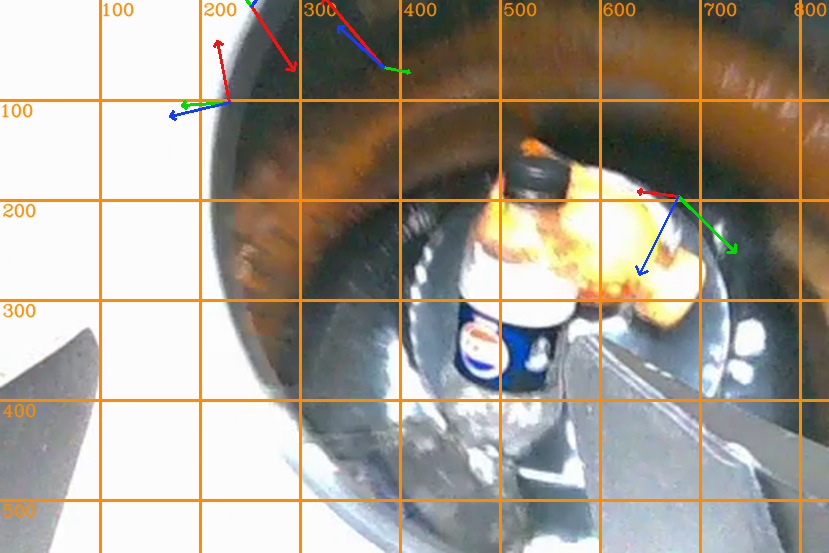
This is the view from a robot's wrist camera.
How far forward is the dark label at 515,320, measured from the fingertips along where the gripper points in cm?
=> Approximately 12.9 cm
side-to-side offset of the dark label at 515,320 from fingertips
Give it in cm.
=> 7.6 cm to the right
